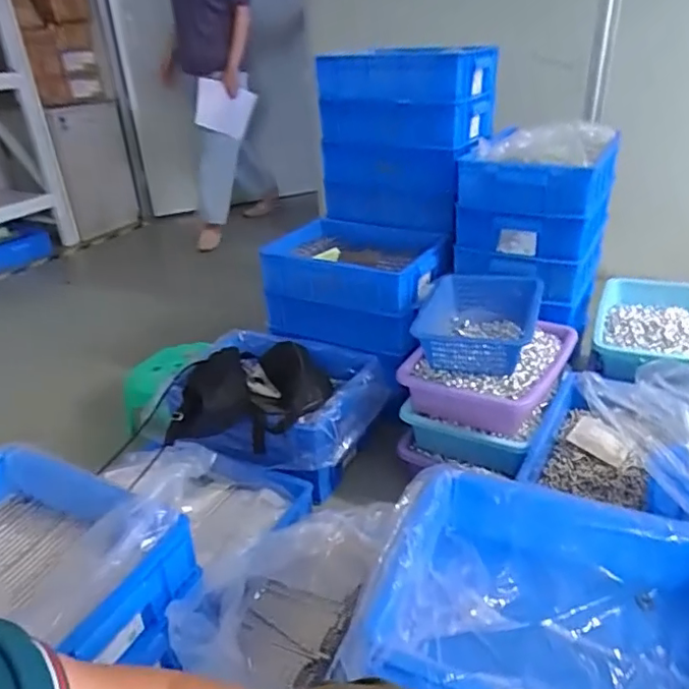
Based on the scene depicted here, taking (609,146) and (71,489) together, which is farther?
(609,146)

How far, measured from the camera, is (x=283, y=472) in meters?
1.177

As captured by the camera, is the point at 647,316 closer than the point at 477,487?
No

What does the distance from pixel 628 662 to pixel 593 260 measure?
38.43 inches

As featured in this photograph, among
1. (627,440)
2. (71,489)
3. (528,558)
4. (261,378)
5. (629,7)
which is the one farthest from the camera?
(629,7)

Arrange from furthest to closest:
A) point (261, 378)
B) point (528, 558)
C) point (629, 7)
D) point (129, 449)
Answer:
point (629, 7), point (261, 378), point (129, 449), point (528, 558)

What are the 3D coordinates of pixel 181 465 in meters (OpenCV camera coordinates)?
(-0.231, 0.172, 0.817)

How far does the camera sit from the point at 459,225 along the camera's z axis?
1.343 metres

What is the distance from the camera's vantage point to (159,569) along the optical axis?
762mm

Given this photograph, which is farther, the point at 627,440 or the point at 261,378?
the point at 261,378

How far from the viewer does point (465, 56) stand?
4.120 feet

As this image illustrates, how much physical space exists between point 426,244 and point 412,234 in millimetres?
55

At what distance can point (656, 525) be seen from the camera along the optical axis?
72.4 centimetres

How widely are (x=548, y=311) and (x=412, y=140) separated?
529 millimetres

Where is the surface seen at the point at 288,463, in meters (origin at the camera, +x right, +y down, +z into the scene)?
(-0.114, 0.244, 1.169)

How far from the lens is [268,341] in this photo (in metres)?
1.500

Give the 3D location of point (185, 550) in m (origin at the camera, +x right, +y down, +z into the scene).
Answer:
(-0.228, 0.296, 0.825)

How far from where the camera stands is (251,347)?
1528 millimetres

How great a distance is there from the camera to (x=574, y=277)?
1.254 metres

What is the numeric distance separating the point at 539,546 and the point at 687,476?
237 millimetres

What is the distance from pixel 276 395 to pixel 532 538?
0.681 meters

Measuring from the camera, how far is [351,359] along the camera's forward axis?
139.8cm

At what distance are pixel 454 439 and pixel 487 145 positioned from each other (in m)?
0.705
